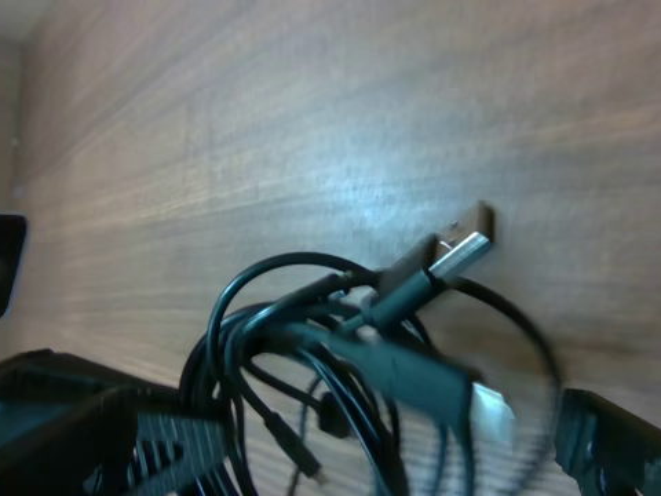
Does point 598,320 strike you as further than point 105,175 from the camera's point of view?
No

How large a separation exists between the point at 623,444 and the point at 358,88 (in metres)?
0.231

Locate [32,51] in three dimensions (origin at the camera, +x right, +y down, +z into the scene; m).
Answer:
(-0.518, -0.342, 0.798)

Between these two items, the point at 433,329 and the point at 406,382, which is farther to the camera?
the point at 433,329

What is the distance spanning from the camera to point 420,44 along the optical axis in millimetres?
234

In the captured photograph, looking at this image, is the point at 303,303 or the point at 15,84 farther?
the point at 15,84

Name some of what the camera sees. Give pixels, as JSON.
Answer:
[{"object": "plug", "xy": [460, 258]}]

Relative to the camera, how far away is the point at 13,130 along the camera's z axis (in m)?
0.838

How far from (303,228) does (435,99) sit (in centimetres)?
11.4

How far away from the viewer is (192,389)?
165 mm

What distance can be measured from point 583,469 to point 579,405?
0.48 inches

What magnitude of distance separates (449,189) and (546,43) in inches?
2.98

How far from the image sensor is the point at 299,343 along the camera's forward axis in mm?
151

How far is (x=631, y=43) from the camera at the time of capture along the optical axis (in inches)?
6.53

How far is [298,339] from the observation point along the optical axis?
151mm

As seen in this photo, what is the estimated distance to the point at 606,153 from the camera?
0.557 ft

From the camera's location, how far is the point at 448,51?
222mm

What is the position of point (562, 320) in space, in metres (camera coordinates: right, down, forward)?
(0.095, 0.030, 0.178)
